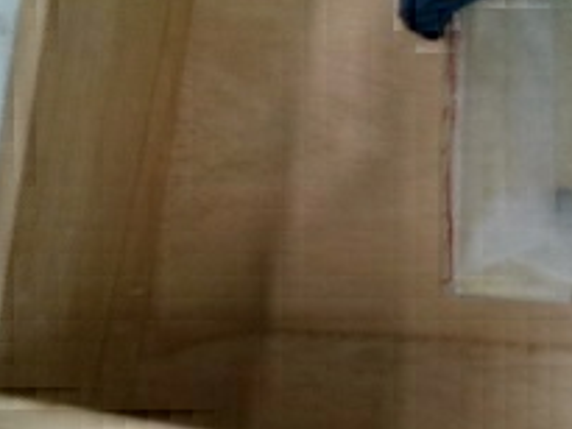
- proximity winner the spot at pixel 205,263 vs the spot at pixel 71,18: spot at pixel 71,18
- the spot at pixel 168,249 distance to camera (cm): 30.0
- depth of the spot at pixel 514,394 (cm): 26.6
